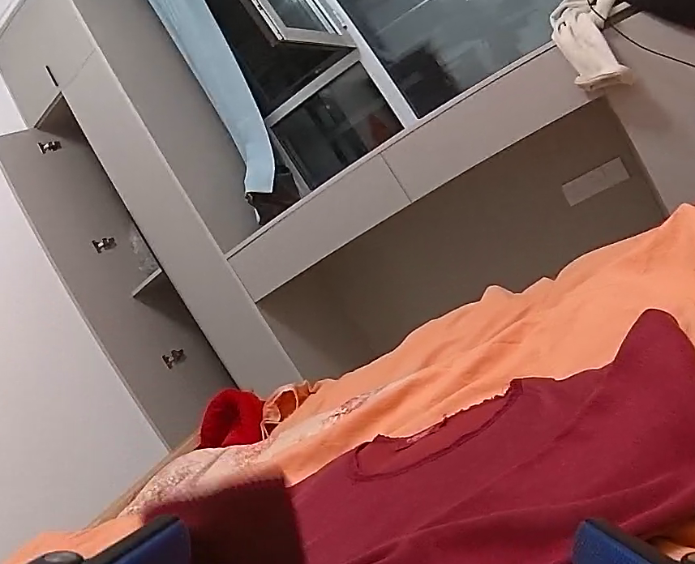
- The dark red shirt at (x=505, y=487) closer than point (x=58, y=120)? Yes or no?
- Yes.
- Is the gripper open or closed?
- The gripper is open.
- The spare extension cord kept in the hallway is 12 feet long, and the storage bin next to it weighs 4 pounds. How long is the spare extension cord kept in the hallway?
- 12 feet
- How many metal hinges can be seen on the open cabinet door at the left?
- Three hinges
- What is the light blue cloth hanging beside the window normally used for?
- Covering the window
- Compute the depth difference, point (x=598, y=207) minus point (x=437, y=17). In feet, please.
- Around -1.1 feet.
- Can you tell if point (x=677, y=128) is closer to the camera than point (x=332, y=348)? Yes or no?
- Yes.
